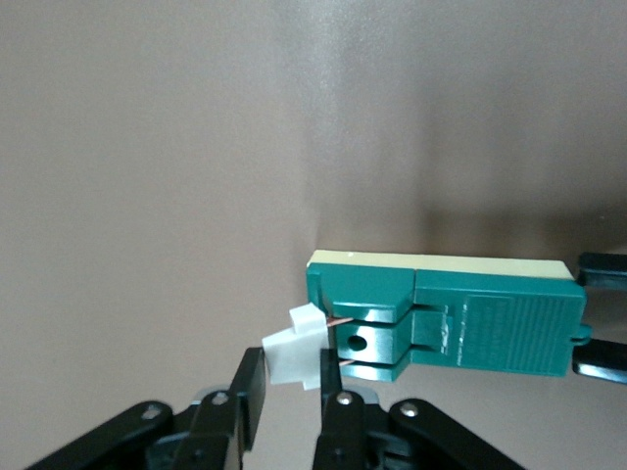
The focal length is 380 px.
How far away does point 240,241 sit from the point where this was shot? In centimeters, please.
21.1 centimeters

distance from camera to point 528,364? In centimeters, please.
16.1 centimeters

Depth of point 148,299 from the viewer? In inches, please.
9.6 inches

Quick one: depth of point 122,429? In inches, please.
4.0 inches

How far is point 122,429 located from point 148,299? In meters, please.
0.153 meters

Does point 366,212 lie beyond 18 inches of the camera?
No

